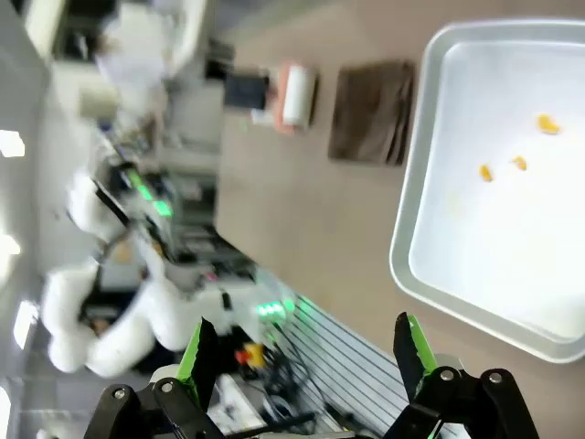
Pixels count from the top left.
farthest of the surface at x=308, y=165 and the surface at x=375, y=209 - The surface at x=308, y=165
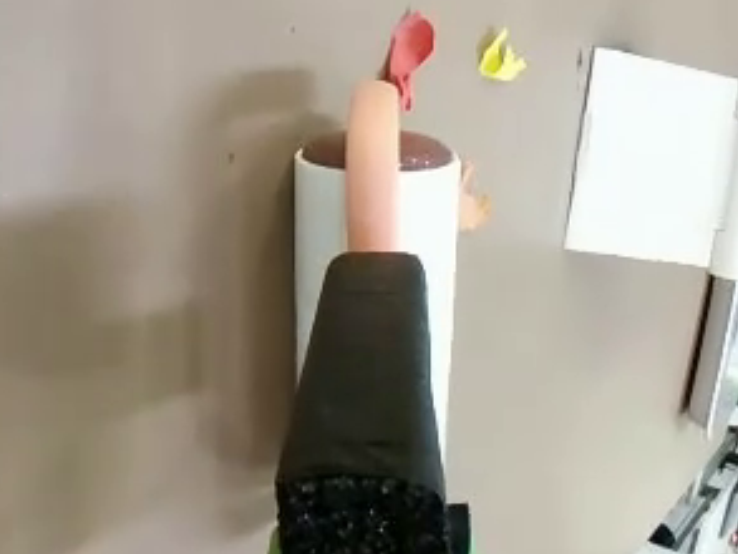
farthest of the surface at x=575, y=290 and the surface at x=608, y=341 - The surface at x=608, y=341
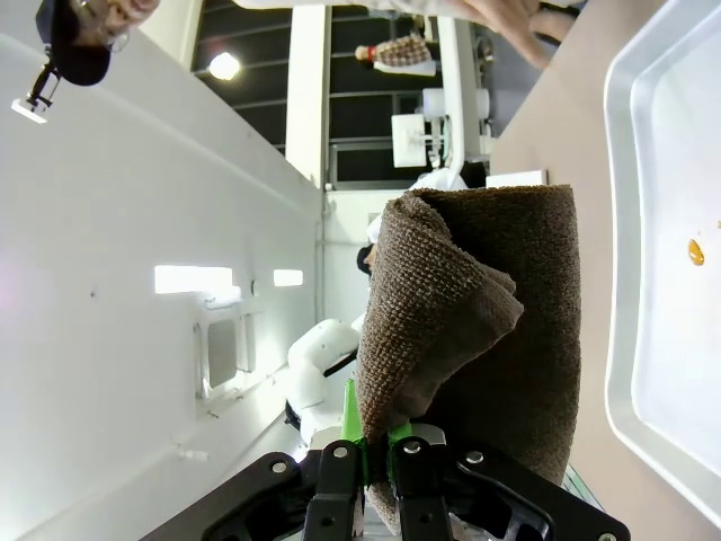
farthest of the surface at x=18, y=335 and the surface at x=420, y=224 - The surface at x=18, y=335
